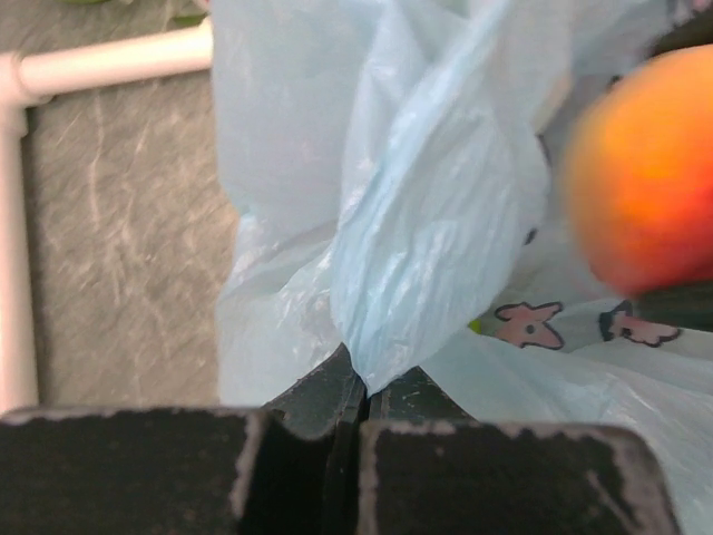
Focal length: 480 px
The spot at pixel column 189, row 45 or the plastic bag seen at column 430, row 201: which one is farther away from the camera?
My answer is the spot at pixel column 189, row 45.
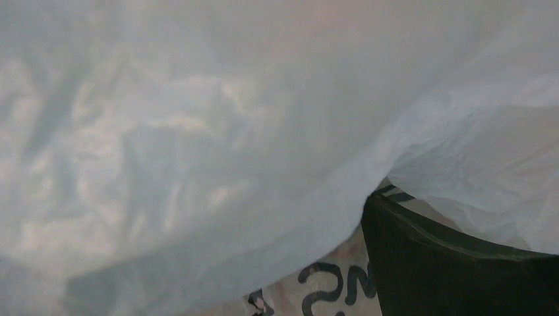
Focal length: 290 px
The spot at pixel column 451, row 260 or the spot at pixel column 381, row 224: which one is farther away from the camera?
My answer is the spot at pixel column 381, row 224.
